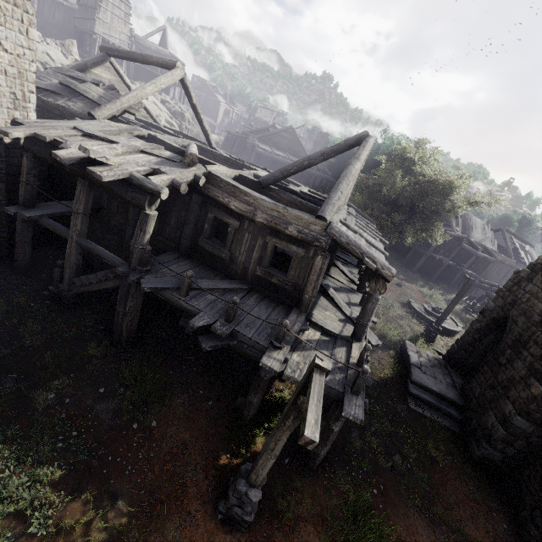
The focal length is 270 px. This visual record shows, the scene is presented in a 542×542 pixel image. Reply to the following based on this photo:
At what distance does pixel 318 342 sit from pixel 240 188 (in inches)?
216

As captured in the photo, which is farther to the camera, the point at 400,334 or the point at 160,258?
the point at 400,334

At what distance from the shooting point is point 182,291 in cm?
768

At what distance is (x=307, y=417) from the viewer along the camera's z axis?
11.5 feet

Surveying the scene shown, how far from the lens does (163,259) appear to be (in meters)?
9.14

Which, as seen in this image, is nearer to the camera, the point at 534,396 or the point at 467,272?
the point at 534,396

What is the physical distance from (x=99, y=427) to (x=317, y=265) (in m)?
7.20

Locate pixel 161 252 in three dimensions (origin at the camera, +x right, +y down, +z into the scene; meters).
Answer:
(-4.16, -0.69, 10.28)

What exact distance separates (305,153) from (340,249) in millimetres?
23097

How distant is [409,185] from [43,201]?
22.5 metres

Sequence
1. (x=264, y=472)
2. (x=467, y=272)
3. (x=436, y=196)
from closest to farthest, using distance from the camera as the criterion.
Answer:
(x=264, y=472), (x=436, y=196), (x=467, y=272)

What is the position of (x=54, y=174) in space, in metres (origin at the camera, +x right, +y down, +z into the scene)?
(-8.84, -3.96, 11.07)

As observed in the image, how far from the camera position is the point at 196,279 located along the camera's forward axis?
8594mm

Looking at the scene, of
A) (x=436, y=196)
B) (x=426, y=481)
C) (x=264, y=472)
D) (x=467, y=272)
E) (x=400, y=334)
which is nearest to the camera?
(x=264, y=472)

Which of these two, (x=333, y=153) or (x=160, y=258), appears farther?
(x=333, y=153)

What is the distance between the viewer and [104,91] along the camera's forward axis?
11312 millimetres

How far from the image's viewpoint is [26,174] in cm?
848

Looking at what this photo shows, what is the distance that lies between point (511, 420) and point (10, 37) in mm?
19922

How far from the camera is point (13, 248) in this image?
34.2 feet

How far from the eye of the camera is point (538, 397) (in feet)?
29.3

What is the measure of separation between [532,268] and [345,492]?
12291 millimetres

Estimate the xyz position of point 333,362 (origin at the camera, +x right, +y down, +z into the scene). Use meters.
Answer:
(1.77, 2.59, 7.72)

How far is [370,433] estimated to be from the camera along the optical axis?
31.4ft
